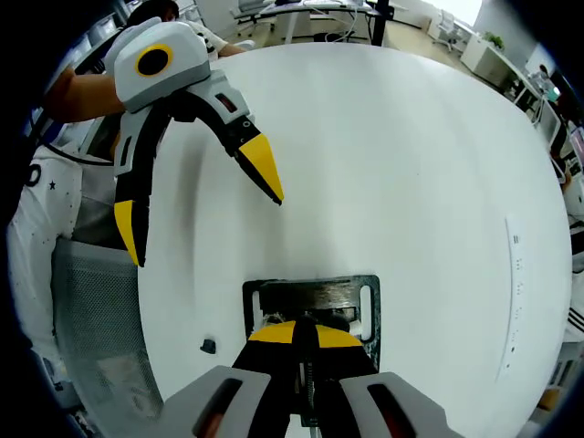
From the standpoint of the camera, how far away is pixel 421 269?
0.596ft

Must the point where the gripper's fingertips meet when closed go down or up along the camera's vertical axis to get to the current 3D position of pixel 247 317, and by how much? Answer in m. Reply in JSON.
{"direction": "down", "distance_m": 0.028}

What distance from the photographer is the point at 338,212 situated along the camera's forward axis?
203 mm

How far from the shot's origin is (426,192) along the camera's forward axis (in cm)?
19.9

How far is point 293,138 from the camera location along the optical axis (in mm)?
228

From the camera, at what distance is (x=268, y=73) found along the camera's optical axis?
0.269 m

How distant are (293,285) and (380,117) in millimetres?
253

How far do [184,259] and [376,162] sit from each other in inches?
10.32

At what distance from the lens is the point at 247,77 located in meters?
0.272

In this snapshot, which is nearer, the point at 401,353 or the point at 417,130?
the point at 401,353

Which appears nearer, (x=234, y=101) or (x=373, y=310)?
(x=234, y=101)

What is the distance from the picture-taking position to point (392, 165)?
8.26 inches

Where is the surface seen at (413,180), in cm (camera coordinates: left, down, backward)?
(-13.9, -6.2, -20.4)

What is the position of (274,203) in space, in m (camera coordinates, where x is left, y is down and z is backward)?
(0.030, -0.030, -0.210)

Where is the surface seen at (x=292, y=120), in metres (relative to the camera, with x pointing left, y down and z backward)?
(0.012, -0.151, -0.235)

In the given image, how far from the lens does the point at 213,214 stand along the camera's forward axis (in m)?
0.214

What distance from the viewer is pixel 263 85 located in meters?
0.260

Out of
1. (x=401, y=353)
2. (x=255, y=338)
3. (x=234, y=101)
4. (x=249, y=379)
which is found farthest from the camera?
(x=401, y=353)

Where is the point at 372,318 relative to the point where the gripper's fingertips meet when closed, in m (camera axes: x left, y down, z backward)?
(-0.069, 0.028, -0.048)

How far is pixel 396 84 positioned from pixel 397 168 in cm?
20.1

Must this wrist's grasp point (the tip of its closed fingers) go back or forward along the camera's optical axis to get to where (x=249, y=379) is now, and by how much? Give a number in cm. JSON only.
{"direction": "back", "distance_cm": 7.7}

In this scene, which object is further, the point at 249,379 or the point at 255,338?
the point at 255,338

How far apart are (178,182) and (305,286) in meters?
0.227

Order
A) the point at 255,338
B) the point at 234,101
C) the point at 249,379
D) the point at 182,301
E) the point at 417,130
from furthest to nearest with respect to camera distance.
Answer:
the point at 417,130
the point at 182,301
the point at 234,101
the point at 255,338
the point at 249,379

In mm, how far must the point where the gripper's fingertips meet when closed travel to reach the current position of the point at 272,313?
31

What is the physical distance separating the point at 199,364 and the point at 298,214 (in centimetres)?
22.6
